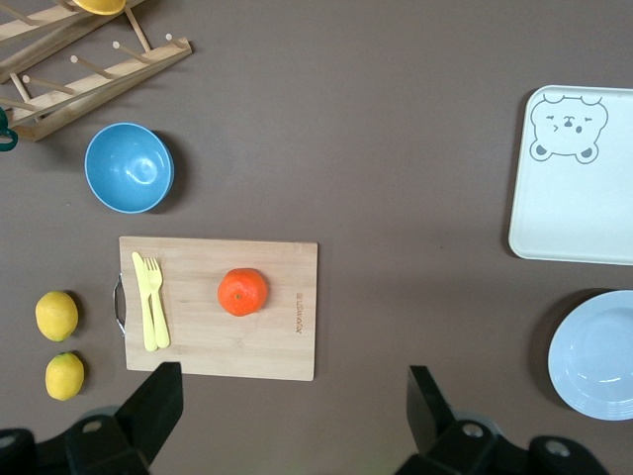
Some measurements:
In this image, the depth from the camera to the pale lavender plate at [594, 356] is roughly 0.630 m.
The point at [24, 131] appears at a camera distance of 0.585 m.
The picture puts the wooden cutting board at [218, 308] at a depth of 0.642 m.
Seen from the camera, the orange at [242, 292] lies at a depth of 0.575 m.
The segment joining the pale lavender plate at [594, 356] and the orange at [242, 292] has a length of 0.586 m.
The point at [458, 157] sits 0.600 m from the camera.
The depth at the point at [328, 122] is 0.600 m.
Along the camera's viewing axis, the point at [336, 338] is 0.653 m out.
